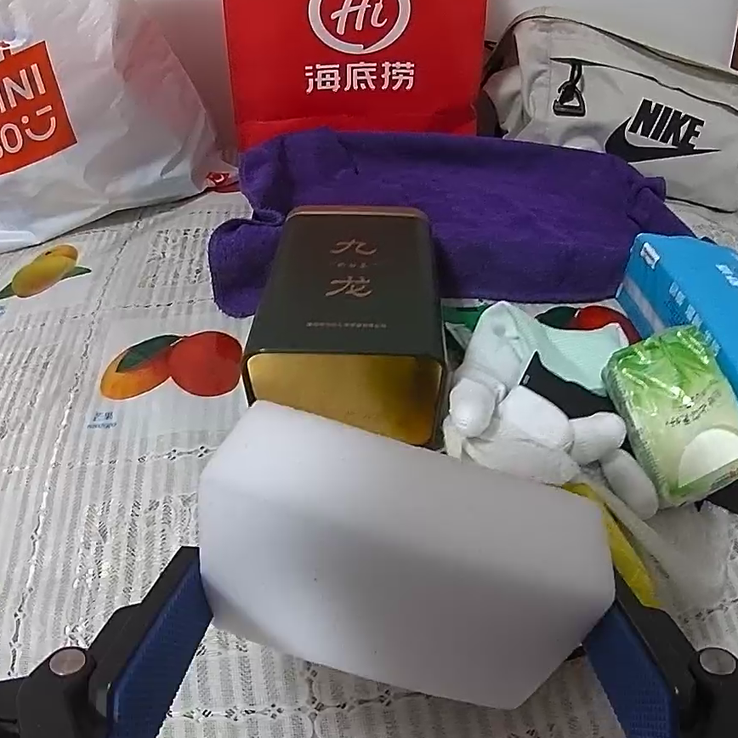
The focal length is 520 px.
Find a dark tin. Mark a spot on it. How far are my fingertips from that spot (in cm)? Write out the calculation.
Where the fingertips would meet: pixel (389, 551), depth ~ 13.1 cm
Dark tin: pixel (349, 302), depth ~ 20.9 cm
Forward = object depth - fingertip depth = 20.9 - 13.1 = 7.8 cm
Right of the fingertips ~ -1.7 cm
Down from the fingertips ~ -8.1 cm
Straight-line distance = sqrt(forward**2 + right**2 + down**2) = sqrt(7.8**2 + (-1.7)**2 + (-8.1)**2) = 11.4 cm
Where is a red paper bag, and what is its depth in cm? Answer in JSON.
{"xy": [357, 13], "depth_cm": 34.1}
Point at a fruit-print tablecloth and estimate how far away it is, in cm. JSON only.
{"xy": [17, 421], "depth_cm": 23.7}
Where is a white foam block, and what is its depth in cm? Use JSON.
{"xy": [400, 548], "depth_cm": 8.9}
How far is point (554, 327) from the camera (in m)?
0.31
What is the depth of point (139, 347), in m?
0.28
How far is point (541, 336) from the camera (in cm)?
26.4
